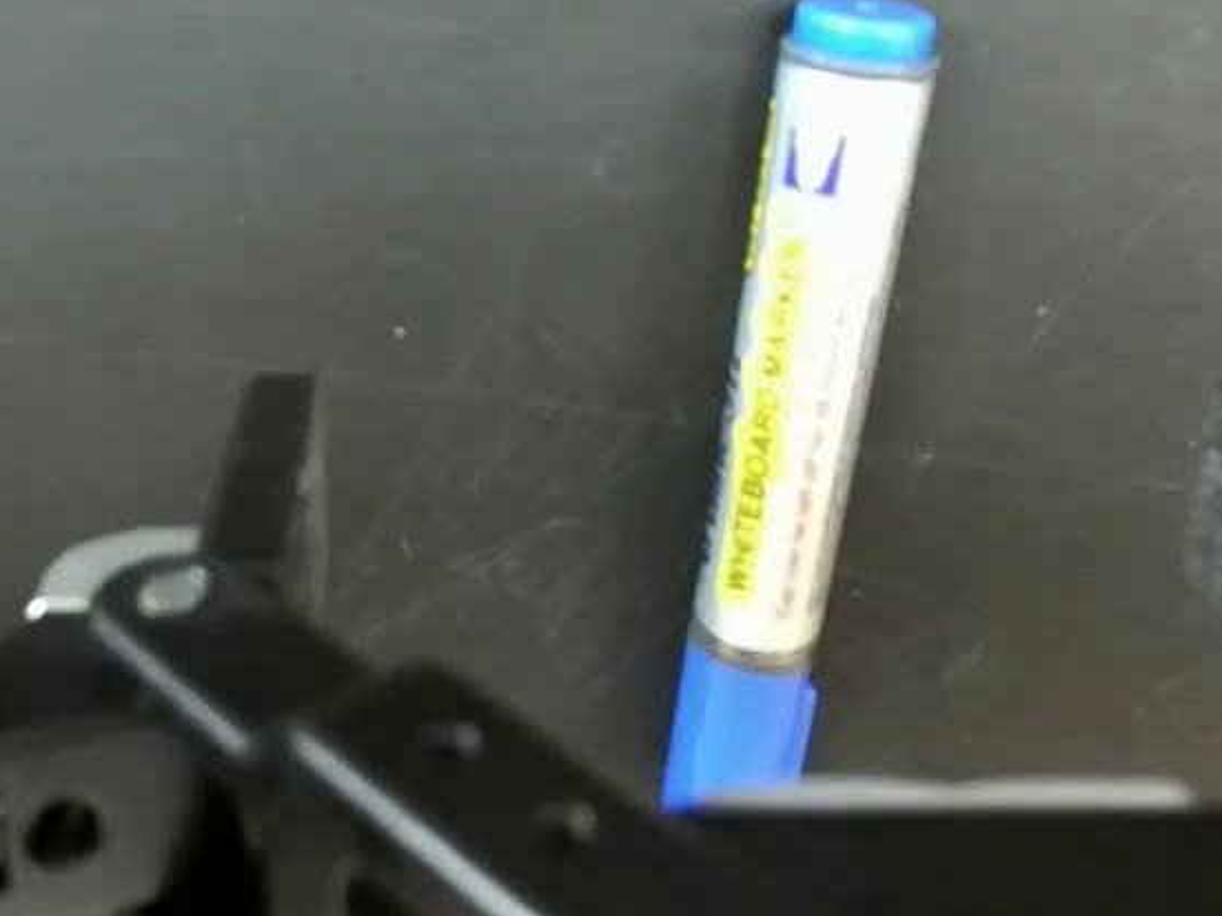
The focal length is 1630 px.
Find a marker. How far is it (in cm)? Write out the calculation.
Pixel: (857, 72)
Endpoints: (731, 393), (862, 417)
Apparent size = sqrt((862 - 731)**2 + (417 - 393)**2) = 133 px
Physical size ~ 1.7 cm
Depth = focal length * physical size / apparent size = 1630 * 1.7 / 133 = 20.8 cm
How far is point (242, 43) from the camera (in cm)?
21.1
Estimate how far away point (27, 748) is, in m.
0.110
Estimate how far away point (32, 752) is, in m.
0.110
